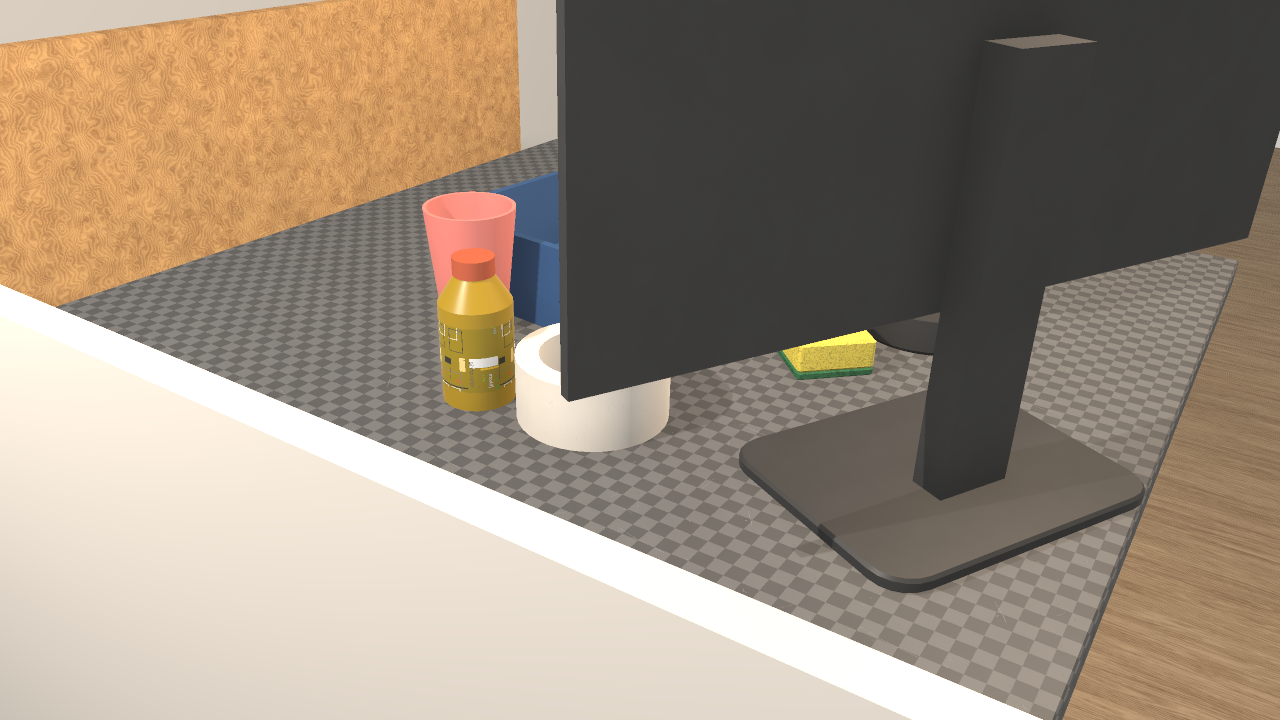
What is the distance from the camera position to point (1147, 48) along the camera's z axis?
60.9 cm

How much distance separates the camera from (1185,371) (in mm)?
833

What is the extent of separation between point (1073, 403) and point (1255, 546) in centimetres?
143.1

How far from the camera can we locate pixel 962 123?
560 mm

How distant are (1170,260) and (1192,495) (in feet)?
3.974

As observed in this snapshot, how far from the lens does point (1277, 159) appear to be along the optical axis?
4.348 m

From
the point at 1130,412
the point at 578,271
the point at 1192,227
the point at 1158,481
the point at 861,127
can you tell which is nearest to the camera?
the point at 578,271

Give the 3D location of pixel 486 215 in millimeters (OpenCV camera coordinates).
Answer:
(-127, -119, 866)

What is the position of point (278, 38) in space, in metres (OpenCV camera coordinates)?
(-0.393, -0.350, 1.141)

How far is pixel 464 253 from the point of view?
72.8cm

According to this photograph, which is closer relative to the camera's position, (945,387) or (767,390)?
(945,387)

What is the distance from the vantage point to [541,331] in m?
0.759

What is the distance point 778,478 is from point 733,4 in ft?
1.014

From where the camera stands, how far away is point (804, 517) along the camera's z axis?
62.9cm

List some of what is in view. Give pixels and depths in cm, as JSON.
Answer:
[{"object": "monitor", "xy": [892, 214], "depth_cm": 56.2}]

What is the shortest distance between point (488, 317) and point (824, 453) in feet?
0.803

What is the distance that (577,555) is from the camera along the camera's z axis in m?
0.342

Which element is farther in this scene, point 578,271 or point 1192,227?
point 1192,227
